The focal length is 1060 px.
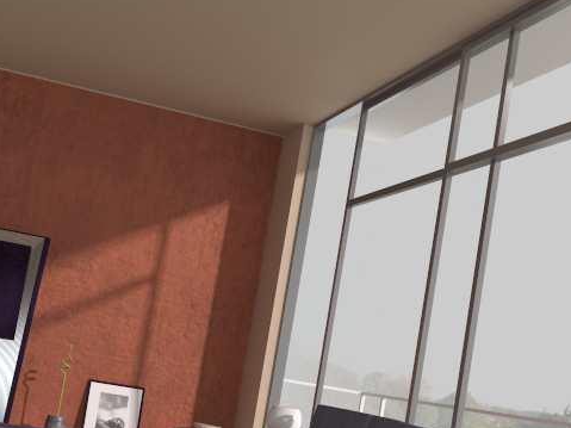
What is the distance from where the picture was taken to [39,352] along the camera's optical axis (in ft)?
27.7

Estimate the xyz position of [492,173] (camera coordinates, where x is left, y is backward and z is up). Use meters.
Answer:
(-1.09, -5.55, 0.21)

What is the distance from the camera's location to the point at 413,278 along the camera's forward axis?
84.2ft

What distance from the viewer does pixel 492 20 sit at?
5800mm

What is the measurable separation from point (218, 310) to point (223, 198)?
0.95 meters

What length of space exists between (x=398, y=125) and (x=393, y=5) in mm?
2508

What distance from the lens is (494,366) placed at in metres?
24.5

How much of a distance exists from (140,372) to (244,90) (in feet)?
8.17

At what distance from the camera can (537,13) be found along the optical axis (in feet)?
17.7

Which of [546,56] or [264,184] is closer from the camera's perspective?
[546,56]

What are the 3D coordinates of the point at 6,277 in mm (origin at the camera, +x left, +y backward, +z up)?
(2114, -8024, -480)

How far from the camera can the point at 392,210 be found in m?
26.2

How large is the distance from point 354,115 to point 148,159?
6.01ft

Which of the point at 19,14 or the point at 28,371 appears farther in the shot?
the point at 28,371

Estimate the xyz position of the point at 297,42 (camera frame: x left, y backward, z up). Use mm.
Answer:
(-75, -6715, 1074)

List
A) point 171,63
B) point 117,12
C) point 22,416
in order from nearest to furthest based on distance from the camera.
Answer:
1. point 117,12
2. point 171,63
3. point 22,416

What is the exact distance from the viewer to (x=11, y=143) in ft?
28.0

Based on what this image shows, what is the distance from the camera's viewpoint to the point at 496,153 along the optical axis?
547 cm

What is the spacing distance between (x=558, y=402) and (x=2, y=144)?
18090 mm

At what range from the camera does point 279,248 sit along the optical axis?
8.63 meters

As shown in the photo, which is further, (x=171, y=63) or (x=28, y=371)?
(x=28, y=371)

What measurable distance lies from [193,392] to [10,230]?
6.63 feet

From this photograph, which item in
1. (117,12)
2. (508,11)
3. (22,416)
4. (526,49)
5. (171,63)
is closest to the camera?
(508,11)
